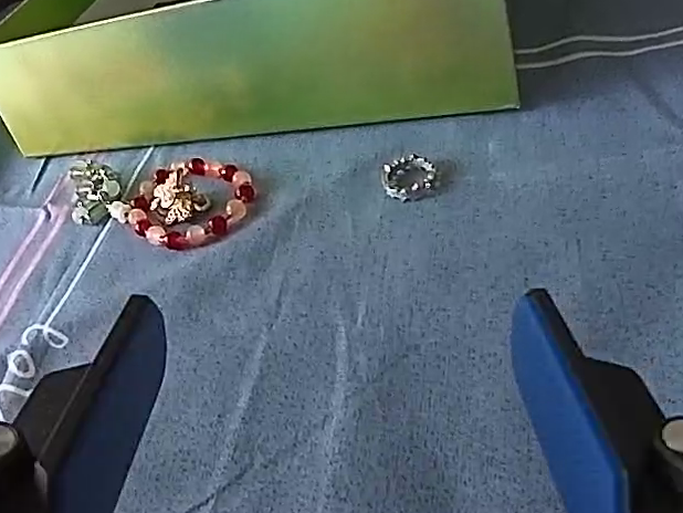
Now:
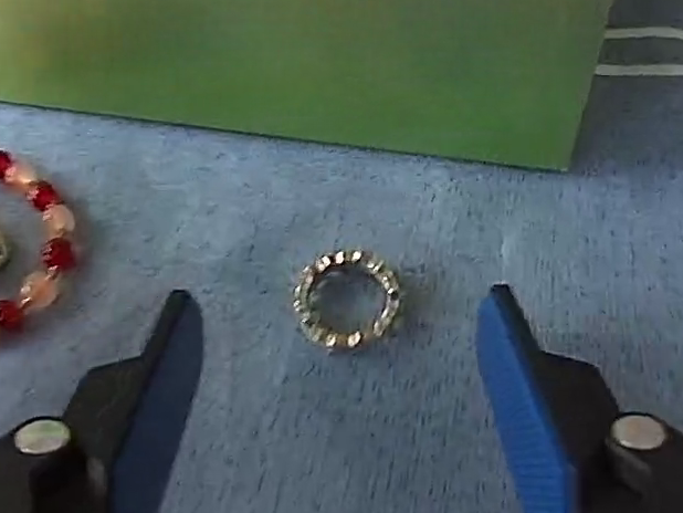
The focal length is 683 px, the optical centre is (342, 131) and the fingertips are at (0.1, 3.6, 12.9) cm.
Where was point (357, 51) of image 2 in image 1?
[391, 57]
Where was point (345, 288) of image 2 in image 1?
[408, 171]
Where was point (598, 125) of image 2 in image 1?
[535, 88]
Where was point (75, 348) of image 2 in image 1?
[261, 228]
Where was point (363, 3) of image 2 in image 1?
[388, 30]
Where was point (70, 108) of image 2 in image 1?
[234, 136]
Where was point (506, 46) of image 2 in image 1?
[464, 38]
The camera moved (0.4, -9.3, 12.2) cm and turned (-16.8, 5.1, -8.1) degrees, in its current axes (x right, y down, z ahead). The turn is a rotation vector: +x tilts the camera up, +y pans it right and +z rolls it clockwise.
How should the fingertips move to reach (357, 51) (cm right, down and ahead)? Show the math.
Match in image 1: (391, 57)
Lens distortion: small
Without the rotation = (391, 57) rotated by (16.8, -5.1, 8.1) degrees = (357, -153)
Disparity in y = -153 - 51 = -204 px
Pixels from centre = -153 - 131 = -284 px
Depth = (focal length * move down - pixels from centre * move ahead) / disparity = (683 * (-9.3) - (-284) * 12.2) / (-204) = (-6351.9 - (-3464.8)) / (-204) = -2887.1 / (-204) = 14.2 cm
Right of the camera = (x - centre x) * depth / focal length = (357 - 342) * 14.2 / 683 = 0.3 cm
Down from the camera = (y - centre y) * depth / focal length = (51 - 131) * 14.2 / 683 = -1.7 cm
From the fingertips = (right, down, depth) - fingertips = (0.3, -1.7, 14.2) - (0.1, 3.6, 12.9) = (0.2, -5.3, 1.3) cm
Between the fingers? no
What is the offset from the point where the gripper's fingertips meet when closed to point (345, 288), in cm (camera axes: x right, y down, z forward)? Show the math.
Match in image 1: (408, 171)
Lens distortion: small
Without the rotation = (408, 171) rotated by (16.8, -5.1, 8.1) degrees = (356, -27)
Disparity in y = -27 - 288 = -315 px
Pixels from centre = -27 - 131 = -158 px
Depth = (focal length * move down - pixels from centre * move ahead) / disparity = (683 * (-9.3) - (-158) * 12.2) / (-315) = (-6351.9 - (-1927.6)) / (-315) = -4424.3 / (-315) = 14.0 cm
Right of the camera = (x - centre x) * depth / focal length = (345 - 342) * 14.0 / 683 = 0.1 cm
Down from the camera = (y - centre y) * depth / focal length = (288 - 131) * 14.0 / 683 = 3.2 cm
From the fingertips = (right, down, depth) - fingertips = (0.1, 3.2, 14.0) - (0.1, 3.6, 12.9) = (0.0, -0.4, 1.1) cm
Between the fingers? maybe
